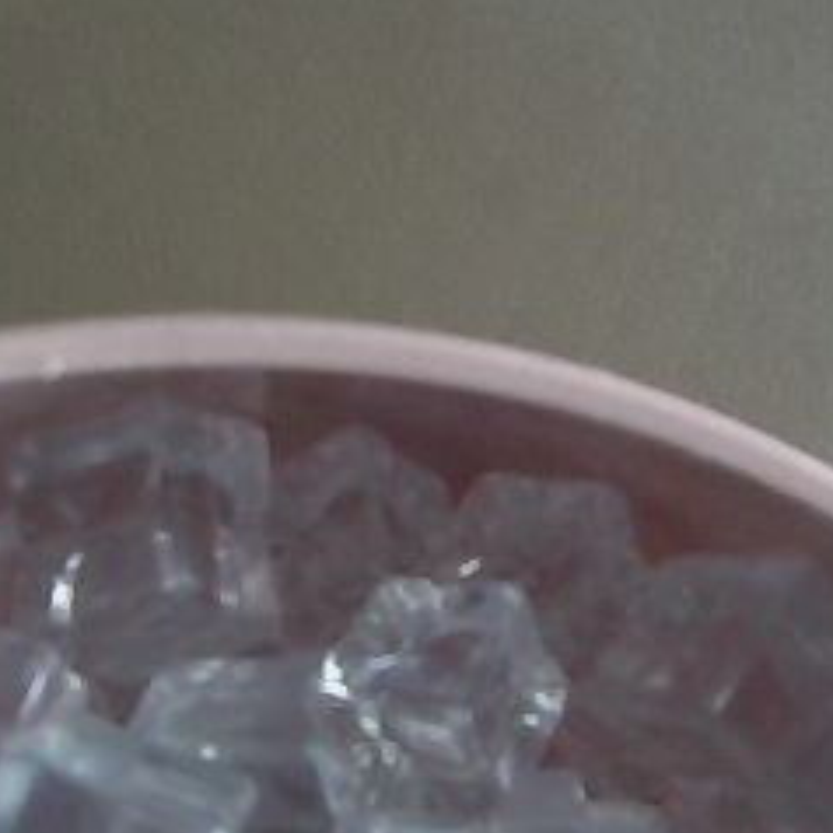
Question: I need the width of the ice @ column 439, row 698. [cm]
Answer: around 2.5 cm

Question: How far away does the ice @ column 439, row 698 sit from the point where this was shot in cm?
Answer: around 16.1 cm

